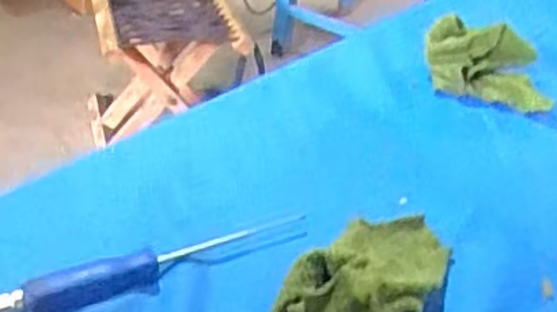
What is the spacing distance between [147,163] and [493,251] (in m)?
0.236

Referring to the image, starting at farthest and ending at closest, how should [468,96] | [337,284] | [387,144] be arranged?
[468,96] > [387,144] > [337,284]

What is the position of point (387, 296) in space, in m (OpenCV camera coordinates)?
(0.058, 0.075, 0.434)

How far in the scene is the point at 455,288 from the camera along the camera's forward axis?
49.3 cm

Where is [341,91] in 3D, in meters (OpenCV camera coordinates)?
(0.052, -0.054, 0.678)

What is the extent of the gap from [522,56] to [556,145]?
0.294 ft

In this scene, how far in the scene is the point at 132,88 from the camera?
160.7 centimetres

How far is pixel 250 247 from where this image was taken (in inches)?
19.70

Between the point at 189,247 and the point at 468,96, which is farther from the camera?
the point at 468,96

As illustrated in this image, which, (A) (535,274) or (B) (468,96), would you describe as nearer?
(A) (535,274)

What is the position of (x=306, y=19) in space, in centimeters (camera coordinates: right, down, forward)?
(7.1, -35.0, 209.4)

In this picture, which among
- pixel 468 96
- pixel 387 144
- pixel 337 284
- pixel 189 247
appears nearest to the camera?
pixel 337 284

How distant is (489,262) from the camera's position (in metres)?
0.517

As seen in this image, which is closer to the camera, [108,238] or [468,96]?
[108,238]

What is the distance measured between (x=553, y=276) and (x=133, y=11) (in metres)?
1.194

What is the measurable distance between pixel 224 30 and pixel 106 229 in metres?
1.075

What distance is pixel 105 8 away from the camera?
4.833ft

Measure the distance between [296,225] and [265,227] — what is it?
0.076 ft

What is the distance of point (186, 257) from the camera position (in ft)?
1.579

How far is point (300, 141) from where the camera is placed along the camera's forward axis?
61.0 cm

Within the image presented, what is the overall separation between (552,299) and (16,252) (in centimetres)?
31.6

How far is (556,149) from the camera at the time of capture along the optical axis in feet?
2.079

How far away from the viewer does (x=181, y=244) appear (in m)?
0.494
